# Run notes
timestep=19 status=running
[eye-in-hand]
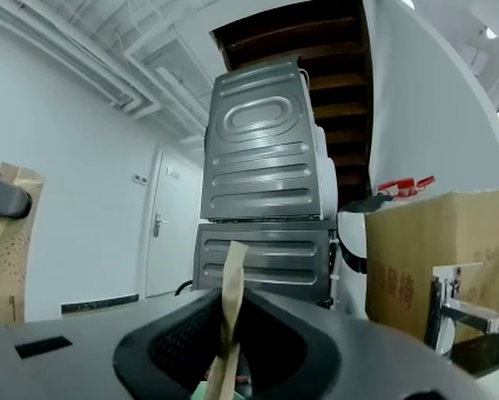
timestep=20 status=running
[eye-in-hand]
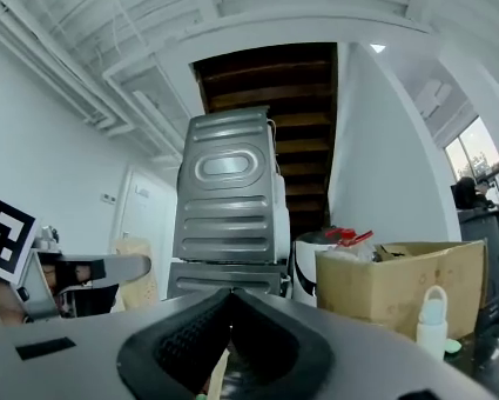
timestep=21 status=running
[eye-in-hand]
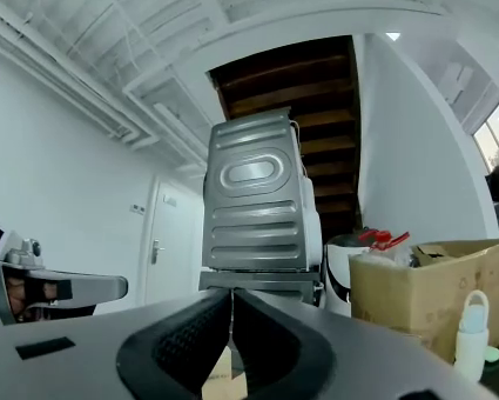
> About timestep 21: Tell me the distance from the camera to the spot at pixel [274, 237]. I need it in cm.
72 cm.
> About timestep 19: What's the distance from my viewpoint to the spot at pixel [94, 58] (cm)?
97 cm.
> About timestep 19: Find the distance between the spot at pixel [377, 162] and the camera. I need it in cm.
183 cm.
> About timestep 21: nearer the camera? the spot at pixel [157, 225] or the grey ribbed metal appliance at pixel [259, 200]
The grey ribbed metal appliance at pixel [259, 200].
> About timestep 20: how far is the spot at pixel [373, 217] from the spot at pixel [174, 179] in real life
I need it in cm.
301 cm.
